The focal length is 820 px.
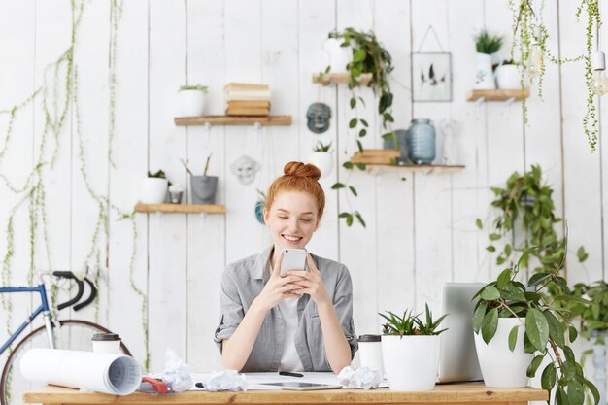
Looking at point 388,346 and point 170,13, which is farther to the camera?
point 170,13

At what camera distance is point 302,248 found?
264 cm

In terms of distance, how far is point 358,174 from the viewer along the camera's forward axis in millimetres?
4102

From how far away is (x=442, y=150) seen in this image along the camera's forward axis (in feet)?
13.6

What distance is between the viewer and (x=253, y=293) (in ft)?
8.79

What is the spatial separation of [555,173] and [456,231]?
59 cm

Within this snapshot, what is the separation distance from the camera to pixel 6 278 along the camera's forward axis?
3.94 m

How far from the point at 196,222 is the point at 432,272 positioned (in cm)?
120

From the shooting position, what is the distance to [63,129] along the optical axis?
400cm

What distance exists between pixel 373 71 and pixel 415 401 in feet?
8.24

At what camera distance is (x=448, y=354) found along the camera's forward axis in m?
1.96

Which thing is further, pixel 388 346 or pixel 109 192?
pixel 109 192

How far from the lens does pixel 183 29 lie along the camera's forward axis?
4.09 m

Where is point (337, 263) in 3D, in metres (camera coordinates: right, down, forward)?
(0.11, 0.21, 2.79)

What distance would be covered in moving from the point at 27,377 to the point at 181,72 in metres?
2.47

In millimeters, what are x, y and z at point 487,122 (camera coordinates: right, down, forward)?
(930, -404, 4168)

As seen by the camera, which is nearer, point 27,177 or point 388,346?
point 388,346

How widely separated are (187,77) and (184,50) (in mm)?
139

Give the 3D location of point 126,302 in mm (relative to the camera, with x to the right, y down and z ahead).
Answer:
(-858, 484, 3973)

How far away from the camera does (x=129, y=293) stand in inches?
157

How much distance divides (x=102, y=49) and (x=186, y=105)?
0.52 m
